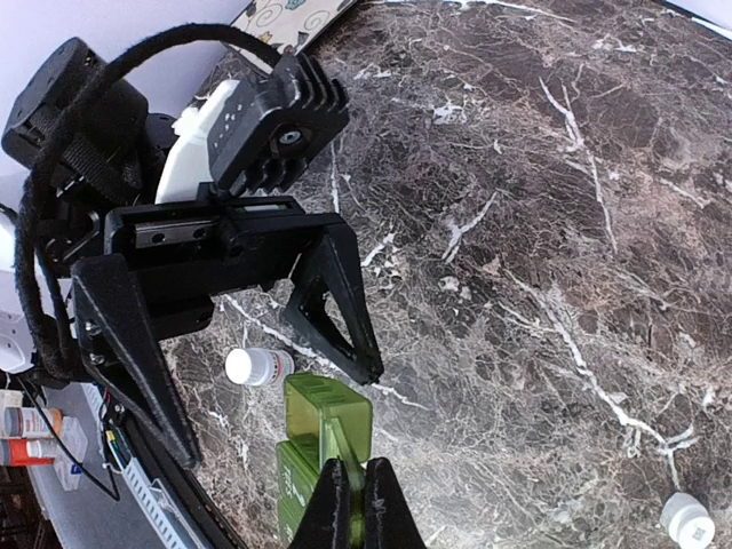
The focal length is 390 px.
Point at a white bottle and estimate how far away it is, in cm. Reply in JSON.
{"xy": [249, 366], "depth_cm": 29.6}
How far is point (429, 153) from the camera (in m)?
0.33
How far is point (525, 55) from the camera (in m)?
0.31
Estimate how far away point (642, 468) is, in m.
0.20
